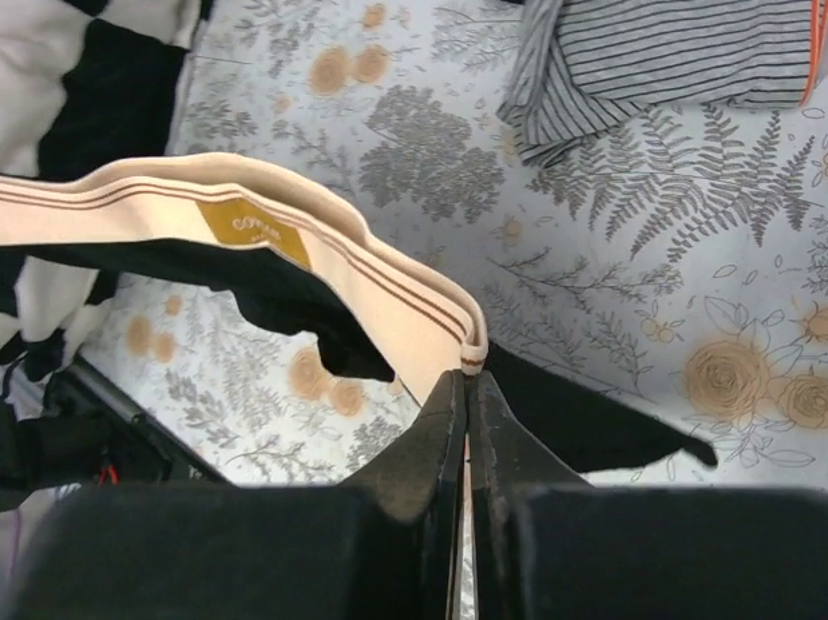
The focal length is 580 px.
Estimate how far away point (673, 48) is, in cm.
30.4
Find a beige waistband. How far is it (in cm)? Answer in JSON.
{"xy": [422, 305], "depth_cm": 16.5}
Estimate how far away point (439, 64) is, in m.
0.41
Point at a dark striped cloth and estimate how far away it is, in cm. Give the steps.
Location: (638, 44)
Opposite edges: (514, 71), (809, 71)
Size in pixels = 809 − 514 = 295 px
Physical size ≈ 15.4 cm
Distance from the camera = focal length × physical size / size in pixels = 580 × 15.4 / 295 = 30.3 cm
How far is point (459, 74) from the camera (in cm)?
39.9
